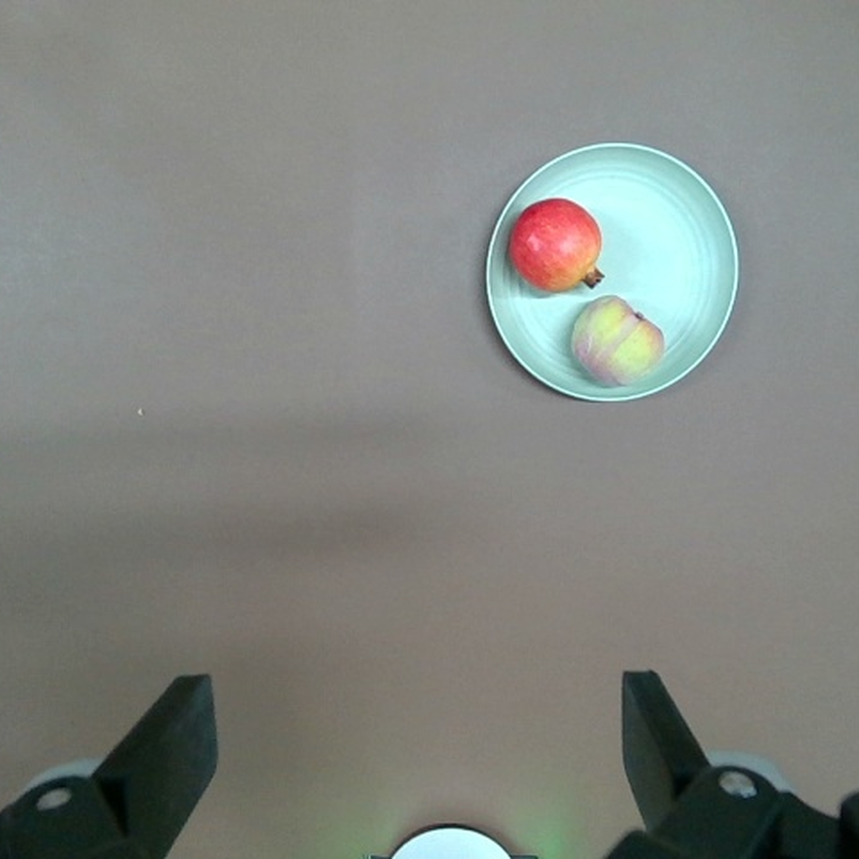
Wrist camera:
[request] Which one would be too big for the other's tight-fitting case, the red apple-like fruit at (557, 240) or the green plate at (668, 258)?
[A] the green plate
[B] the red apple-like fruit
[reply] A
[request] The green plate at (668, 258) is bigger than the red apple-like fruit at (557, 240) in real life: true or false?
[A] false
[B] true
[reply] B
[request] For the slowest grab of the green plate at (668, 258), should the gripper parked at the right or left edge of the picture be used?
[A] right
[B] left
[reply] B
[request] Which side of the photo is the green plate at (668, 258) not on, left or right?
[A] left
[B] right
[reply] A
